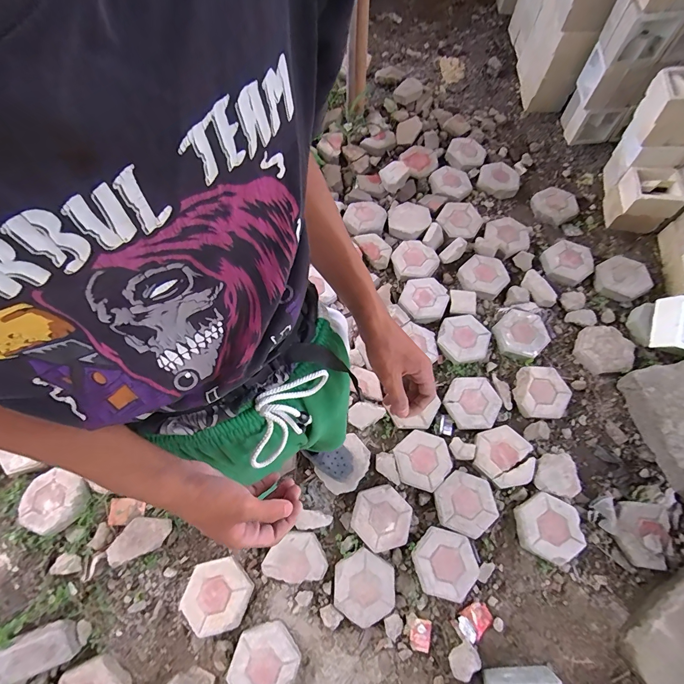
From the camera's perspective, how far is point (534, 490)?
4.079 ft

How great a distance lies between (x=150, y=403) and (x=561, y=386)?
4.722 feet

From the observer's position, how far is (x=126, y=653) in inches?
43.44

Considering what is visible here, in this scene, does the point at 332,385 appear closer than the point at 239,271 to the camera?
No

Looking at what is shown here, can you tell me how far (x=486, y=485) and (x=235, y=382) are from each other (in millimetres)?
1210

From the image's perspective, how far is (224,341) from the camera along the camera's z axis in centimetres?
30.3

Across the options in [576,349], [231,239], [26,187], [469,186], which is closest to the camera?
[26,187]

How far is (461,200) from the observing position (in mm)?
1680

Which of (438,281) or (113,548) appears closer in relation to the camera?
(113,548)

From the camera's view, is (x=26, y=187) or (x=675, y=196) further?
(x=675, y=196)

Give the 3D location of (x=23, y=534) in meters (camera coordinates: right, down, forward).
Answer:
(-1.067, 0.646, 1.184)

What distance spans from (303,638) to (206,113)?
1.408 m

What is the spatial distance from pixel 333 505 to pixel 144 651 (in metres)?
0.721

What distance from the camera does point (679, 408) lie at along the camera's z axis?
45.69 inches

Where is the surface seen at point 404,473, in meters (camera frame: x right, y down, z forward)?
(0.224, 0.473, 1.274)

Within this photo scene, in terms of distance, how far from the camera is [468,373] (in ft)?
4.609

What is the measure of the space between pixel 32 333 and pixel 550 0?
7.671 feet

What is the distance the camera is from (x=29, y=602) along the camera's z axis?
3.615 feet

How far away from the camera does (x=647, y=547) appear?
1.138 metres

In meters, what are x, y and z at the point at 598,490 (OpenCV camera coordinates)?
(0.908, 0.527, 1.250)

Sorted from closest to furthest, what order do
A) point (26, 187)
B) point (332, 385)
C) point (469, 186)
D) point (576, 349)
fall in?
point (26, 187), point (332, 385), point (576, 349), point (469, 186)

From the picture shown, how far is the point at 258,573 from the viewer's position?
118.9 centimetres

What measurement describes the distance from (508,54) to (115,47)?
8.626ft
